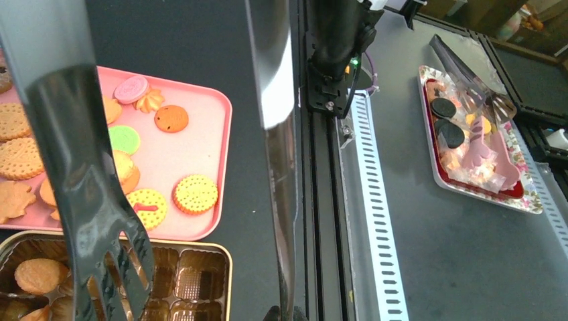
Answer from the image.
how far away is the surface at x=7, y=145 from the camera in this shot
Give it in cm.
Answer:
30
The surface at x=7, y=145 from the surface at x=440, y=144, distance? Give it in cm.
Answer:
57
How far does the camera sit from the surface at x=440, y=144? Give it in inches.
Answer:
19
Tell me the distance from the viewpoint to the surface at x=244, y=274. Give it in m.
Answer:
0.32
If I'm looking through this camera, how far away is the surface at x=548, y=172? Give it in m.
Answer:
0.58
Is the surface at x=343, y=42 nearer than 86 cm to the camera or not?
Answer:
Yep.
